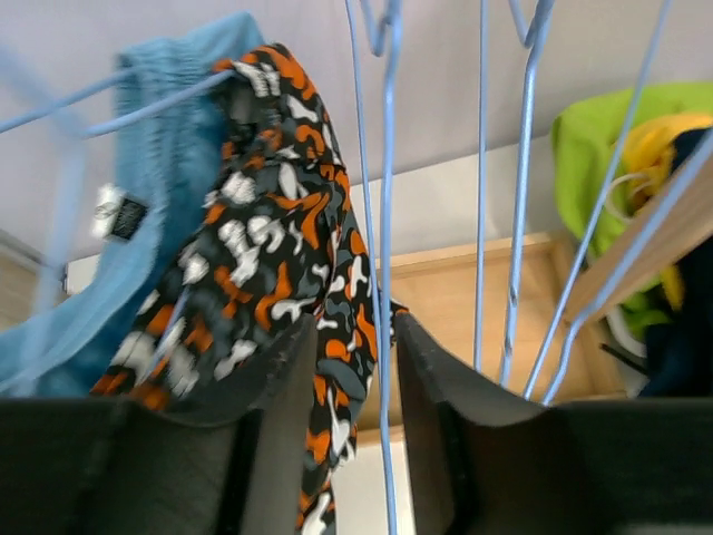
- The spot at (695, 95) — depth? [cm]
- 59.6 centimetres
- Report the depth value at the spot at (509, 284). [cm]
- 61.1 centimetres
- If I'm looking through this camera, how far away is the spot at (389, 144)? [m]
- 0.644 metres
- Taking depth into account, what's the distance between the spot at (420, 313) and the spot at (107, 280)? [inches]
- 17.0 inches
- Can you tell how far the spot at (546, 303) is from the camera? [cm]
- 60.4 centimetres
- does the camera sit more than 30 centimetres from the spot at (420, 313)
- yes
